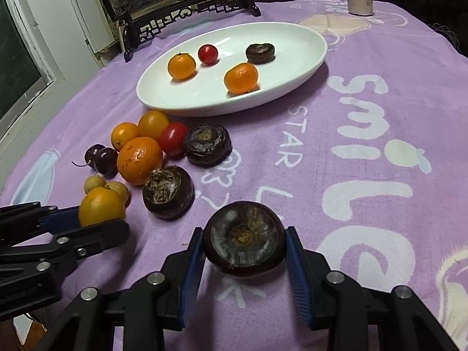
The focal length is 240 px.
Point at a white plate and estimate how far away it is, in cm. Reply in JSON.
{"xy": [301, 48], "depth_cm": 28.6}
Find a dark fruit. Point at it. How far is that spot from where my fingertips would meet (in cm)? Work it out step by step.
Where the fingertips would meet: at (249, 239), depth ≈ 12.9 cm
Dark fruit: at (244, 237), depth ≈ 10.8 cm
Forward = object depth - fingertip depth = 10.8 - 12.9 = -2.1 cm
Right of the fingertips ≈ -0.2 cm
Down from the fingertips ≈ -0.7 cm
Straight-line distance = √(forward² + right² + down²) = √((-2.1)² + (-0.2)² + (-0.7)²) = 2.2 cm
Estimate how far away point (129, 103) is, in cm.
30.5
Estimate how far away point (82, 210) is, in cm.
13.3
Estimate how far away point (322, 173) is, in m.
0.168
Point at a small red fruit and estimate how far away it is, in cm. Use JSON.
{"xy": [172, 136], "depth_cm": 20.2}
